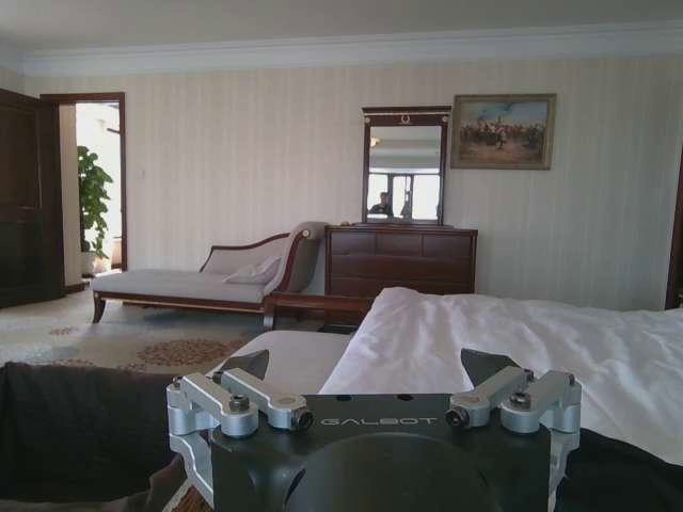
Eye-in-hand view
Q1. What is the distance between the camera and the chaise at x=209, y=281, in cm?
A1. about 335.6 centimeters

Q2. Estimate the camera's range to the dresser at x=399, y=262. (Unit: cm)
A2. about 318.3 centimeters

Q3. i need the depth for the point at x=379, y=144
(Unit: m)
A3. about 3.567 meters

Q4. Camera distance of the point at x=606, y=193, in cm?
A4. about 333.4 centimeters

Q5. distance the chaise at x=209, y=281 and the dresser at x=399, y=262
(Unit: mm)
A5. about 1508 millimeters

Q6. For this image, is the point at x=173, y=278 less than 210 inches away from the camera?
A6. yes

